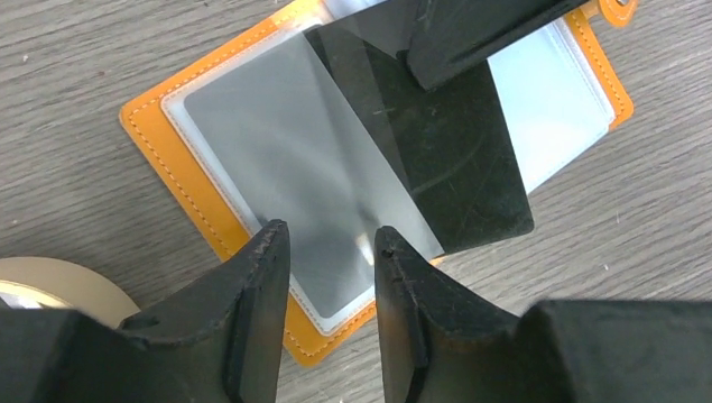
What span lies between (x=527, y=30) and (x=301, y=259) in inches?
3.83

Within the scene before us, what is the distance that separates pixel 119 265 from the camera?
15.2 centimetres

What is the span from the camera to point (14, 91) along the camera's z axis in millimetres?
141

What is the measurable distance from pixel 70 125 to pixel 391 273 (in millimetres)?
112

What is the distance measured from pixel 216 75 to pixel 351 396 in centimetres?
11.9

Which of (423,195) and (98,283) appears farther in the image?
(423,195)

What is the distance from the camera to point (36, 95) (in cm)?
14.2

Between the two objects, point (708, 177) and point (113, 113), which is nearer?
point (113, 113)

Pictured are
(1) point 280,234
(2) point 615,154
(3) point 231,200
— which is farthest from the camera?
(2) point 615,154

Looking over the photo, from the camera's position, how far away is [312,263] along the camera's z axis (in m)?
0.16

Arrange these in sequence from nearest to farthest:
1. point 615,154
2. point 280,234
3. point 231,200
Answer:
1. point 280,234
2. point 231,200
3. point 615,154

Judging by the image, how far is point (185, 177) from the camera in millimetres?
153

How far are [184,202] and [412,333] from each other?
0.10m

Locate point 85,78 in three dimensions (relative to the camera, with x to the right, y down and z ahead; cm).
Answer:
(-8.5, -3.8, 14.6)

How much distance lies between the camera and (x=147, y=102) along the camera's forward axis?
147 millimetres

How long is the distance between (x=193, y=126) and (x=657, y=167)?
182mm

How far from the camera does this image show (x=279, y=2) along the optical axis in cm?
15.9

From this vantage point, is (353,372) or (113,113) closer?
(113,113)

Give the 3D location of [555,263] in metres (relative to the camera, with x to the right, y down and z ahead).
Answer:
(0.077, 0.024, 0.191)

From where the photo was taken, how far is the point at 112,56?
0.483 feet

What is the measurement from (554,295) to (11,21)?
21.0cm

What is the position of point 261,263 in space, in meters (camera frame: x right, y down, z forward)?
(-0.021, 0.013, 0.107)

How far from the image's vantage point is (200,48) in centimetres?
15.4
